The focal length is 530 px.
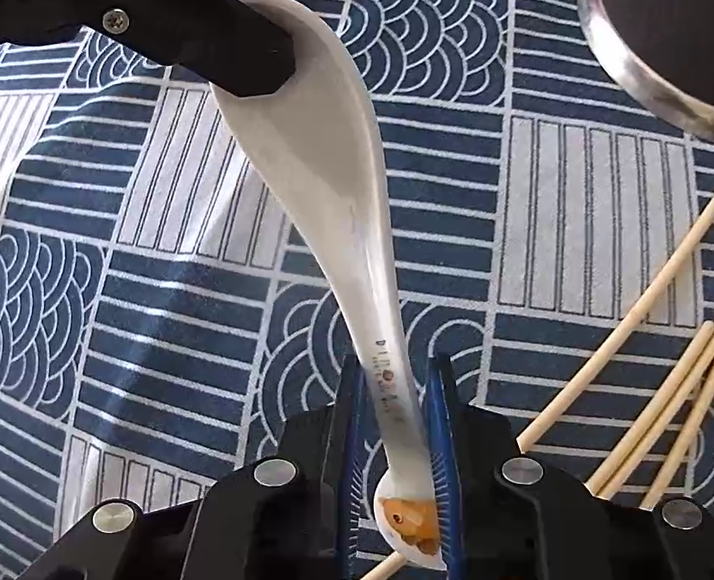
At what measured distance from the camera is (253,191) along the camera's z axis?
19.0 cm

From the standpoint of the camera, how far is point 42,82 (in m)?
0.23

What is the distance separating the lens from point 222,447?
0.550 feet

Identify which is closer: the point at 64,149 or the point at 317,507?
the point at 317,507

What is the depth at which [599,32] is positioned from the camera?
0.18 m

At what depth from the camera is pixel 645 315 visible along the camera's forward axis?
6.16 inches

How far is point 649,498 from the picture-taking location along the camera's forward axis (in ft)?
0.45

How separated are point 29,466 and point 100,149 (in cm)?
13.9

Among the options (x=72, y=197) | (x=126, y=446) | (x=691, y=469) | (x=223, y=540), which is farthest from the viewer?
(x=72, y=197)

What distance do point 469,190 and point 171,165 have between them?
0.385 feet

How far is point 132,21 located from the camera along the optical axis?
0.264 feet

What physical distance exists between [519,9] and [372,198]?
0.468 feet

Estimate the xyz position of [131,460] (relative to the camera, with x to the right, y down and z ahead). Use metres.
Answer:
(-0.081, 0.062, 0.171)

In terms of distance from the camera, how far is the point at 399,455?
11.6 centimetres

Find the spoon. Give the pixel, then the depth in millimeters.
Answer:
(337, 185), 115 millimeters

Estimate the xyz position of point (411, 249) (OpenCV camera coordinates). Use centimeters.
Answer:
(1.8, -1.3, 17.5)

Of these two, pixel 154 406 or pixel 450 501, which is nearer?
pixel 450 501
